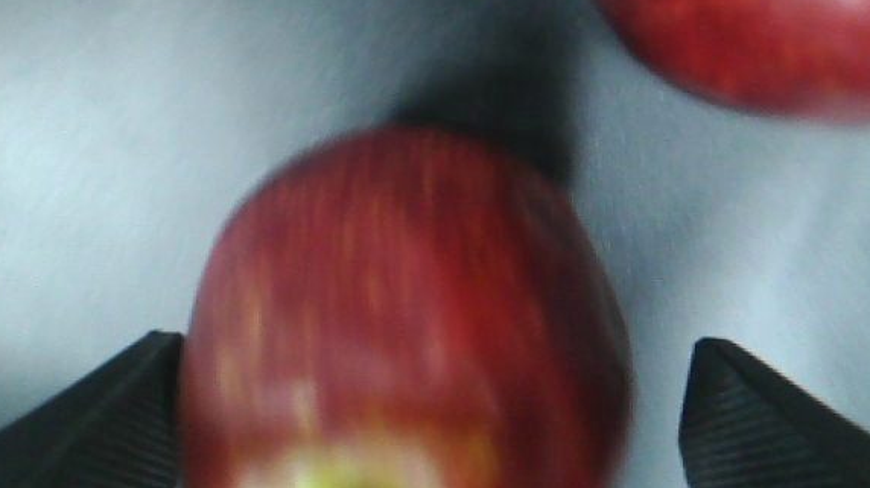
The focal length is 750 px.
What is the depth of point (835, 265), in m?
0.15
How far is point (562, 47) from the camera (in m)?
0.14
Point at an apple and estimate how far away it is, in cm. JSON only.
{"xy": [405, 379], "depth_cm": 8.9}
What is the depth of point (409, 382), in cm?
8.9
